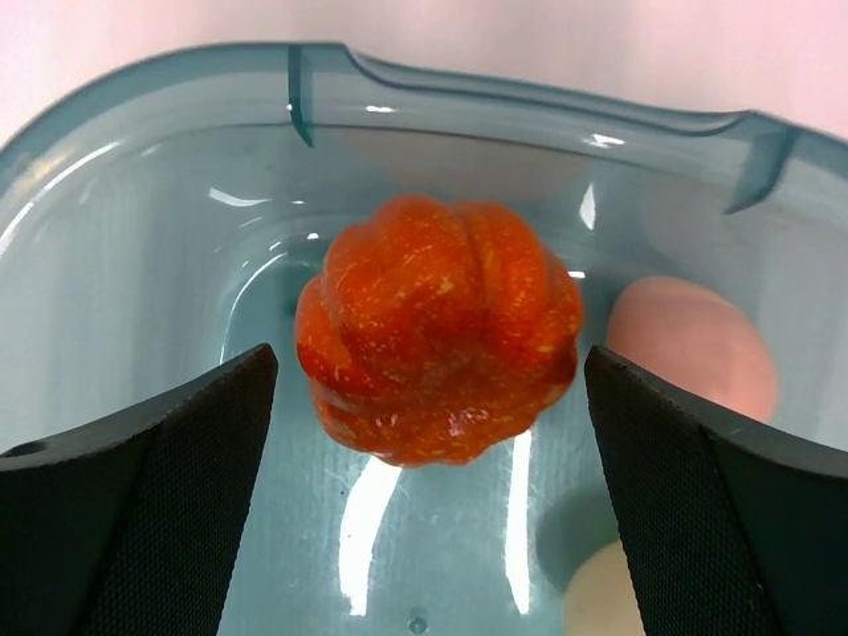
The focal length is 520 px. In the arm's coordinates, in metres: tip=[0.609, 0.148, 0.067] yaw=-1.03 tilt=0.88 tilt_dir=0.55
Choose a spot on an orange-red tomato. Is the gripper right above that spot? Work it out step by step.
Orange-red tomato: pixel (440, 347)
Where the gripper would land: (425, 379)
Offset right in the picture ~ 0.004 m
Offset up in the picture ~ 0.010 m
Picture right, in the arm's axes = (cos(yaw), sin(yaw)) = (cos(-1.03), sin(-1.03)) = (0.515, -0.857)
Picture up, in the arm's axes = (-sin(yaw), cos(yaw)) = (0.857, 0.515)
Move = offset right * picture right + offset up * picture up = 0.004 * (0.515, -0.857) + 0.010 * (0.857, 0.515) = (0.011, 0.002) m
Target = tip + move = (0.609, 0.148) + (0.011, 0.002) = (0.620, 0.150) m
Length of the move = sqrt(0.011**2 + 0.002**2) = 0.011 m
Lined up (within 0.02 m)? 0.011 < 0.02, so yes
